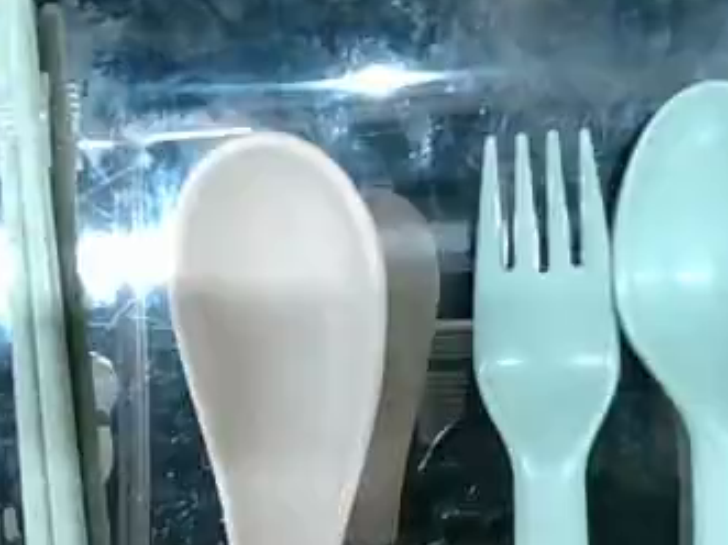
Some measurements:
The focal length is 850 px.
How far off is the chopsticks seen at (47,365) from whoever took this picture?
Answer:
~18 cm
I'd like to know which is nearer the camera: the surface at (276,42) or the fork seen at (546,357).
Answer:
The fork seen at (546,357)
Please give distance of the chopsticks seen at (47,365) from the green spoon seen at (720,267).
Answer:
~13 cm
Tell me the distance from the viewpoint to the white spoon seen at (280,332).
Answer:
~13 cm
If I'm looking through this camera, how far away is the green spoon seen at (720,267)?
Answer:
~14 cm
